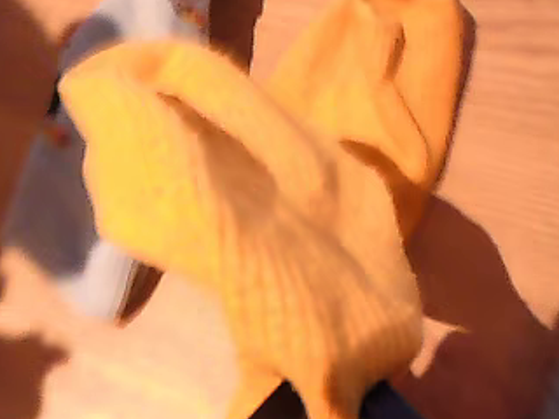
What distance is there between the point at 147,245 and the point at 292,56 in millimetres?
176

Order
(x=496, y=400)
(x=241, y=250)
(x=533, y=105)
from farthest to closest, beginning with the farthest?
(x=533, y=105), (x=496, y=400), (x=241, y=250)

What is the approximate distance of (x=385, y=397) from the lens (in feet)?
0.37

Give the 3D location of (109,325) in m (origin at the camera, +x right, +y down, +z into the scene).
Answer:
(-0.057, 0.039, 0.269)

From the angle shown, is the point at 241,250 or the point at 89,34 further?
the point at 89,34

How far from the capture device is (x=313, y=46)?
0.28 m

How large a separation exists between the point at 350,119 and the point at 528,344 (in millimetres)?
95

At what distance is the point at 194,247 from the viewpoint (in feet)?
0.38

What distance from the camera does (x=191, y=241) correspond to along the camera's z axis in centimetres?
11.5

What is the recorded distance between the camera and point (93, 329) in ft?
0.88

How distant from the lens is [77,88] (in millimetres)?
130

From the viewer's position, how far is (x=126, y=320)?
269mm

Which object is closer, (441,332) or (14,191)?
(441,332)

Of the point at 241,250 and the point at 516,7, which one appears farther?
the point at 516,7

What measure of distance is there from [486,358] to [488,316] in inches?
0.54

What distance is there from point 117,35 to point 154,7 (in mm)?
42

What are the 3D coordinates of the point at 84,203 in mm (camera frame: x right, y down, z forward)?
(-65, -2, 269)

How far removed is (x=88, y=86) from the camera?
0.13m

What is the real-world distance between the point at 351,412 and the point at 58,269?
0.19m

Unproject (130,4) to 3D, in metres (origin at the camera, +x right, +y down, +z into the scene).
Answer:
(-0.055, -0.076, 0.299)

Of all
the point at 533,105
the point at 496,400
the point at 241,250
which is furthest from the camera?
the point at 533,105

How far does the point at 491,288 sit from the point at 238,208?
16.3 cm

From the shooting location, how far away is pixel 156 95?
5.01 inches
